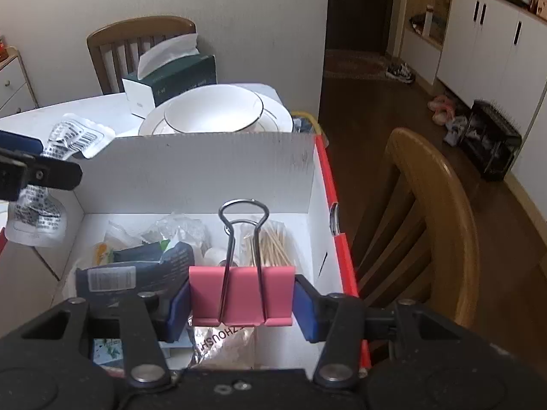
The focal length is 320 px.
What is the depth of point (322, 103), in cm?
200.6
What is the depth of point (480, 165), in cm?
151.7
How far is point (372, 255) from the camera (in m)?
0.585
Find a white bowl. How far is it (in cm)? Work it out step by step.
Position in the image: (215, 108)
Endpoints: (164, 109), (263, 107)
Span in the image = sqrt((263 - 164)**2 + (109 - 107)**2) = 99 px
Physical span ~ 11.9 cm
Depth = focal length * physical span / span in the image = 320 * 11.9 / 99 = 38.5 cm
